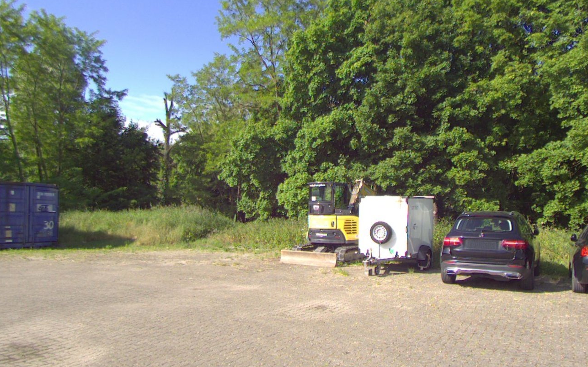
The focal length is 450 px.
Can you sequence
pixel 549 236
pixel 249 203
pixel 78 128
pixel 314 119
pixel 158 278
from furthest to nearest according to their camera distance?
1. pixel 78 128
2. pixel 249 203
3. pixel 314 119
4. pixel 549 236
5. pixel 158 278

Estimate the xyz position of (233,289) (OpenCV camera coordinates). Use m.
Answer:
(-1.21, 2.05, 8.87)

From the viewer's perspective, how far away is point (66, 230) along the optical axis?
66.0 feet

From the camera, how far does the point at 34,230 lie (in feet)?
59.6

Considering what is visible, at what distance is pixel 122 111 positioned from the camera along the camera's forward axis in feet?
134

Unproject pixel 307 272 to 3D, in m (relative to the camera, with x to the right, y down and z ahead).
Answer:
(0.34, 2.12, 10.99)

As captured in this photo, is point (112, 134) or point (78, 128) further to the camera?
point (112, 134)

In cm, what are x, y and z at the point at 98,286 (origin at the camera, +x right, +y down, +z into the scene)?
(-383, 195, 866)

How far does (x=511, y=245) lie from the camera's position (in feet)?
29.8

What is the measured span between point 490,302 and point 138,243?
14.3m

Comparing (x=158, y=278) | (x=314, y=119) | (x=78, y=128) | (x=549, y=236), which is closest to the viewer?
(x=158, y=278)

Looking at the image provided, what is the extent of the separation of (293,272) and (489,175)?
1580 cm

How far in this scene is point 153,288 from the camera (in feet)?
29.1

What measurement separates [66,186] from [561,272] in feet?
108

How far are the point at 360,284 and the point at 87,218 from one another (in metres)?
18.3

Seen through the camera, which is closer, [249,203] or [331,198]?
[331,198]

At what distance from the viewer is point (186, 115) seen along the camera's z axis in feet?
114

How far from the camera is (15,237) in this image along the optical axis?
57.4 ft

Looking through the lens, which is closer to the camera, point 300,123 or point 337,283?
point 337,283

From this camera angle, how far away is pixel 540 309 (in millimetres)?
7164

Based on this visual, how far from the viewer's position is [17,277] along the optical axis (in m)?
9.48

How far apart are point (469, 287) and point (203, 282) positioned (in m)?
5.64

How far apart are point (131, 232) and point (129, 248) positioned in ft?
13.8
